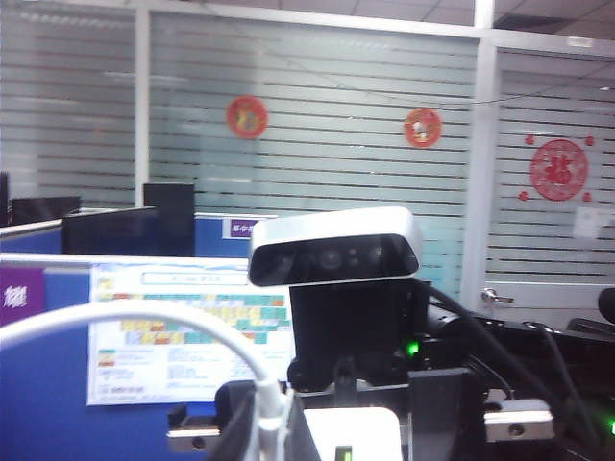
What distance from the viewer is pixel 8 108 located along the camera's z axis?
1.29 m

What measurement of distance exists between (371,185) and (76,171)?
2.945ft

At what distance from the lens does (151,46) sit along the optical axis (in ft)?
4.31

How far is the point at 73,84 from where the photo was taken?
4.305 feet

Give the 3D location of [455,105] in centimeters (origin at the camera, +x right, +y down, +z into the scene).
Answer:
(44.6, -40.3, 139.2)

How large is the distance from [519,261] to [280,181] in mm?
824

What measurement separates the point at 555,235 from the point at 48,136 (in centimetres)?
162.6

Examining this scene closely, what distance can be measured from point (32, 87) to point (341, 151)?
94.3cm

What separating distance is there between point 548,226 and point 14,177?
1.67 metres

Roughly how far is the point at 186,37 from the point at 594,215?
55.93 inches

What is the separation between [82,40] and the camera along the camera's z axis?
1300mm

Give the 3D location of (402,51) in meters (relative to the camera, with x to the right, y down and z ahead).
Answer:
(0.270, -0.565, 1.370)

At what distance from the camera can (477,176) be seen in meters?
1.40

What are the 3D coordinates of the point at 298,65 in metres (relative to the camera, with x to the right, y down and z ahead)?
(-0.053, -0.509, 1.341)

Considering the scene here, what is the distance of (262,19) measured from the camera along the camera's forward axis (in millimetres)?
1327

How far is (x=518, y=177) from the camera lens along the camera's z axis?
1.42 metres

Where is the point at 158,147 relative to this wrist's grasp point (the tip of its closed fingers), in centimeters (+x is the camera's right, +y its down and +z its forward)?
(-46.8, -29.3, 123.0)

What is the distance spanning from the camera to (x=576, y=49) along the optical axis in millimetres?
1412

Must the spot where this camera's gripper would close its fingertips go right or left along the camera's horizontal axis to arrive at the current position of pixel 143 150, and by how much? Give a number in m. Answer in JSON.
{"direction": "left", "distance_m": 0.508}

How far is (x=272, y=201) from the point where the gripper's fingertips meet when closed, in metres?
1.28

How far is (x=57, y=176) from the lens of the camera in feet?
4.29
